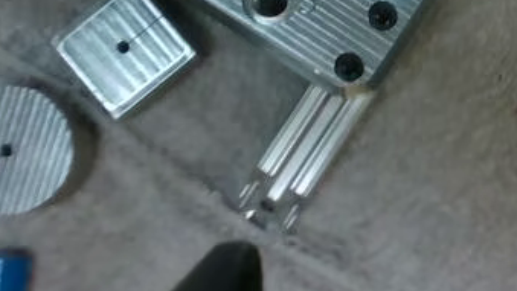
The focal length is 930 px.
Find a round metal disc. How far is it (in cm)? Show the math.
Position in the image: (9, 148)
Edge pixels: (8, 87), (8, 214)
Apparent size = 214 - 87 = 127 px
Actual size ≈ 4.7 cm
Distance = focal length · actual size / apparent size = 930 · 4.7 / 127 = 34.4 cm
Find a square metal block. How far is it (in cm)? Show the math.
Position in the image: (124, 49)
Edge pixels: (83, 83), (165, 17)
Apparent size = √((165 - 83)² + (83 - 17)²) = 105 px
Actual size ≈ 3.9 cm
Distance = focal length · actual size / apparent size = 930 · 3.9 / 105 = 34.5 cm
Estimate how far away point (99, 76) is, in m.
0.349
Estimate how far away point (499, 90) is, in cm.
37.8
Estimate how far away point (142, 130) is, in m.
0.375
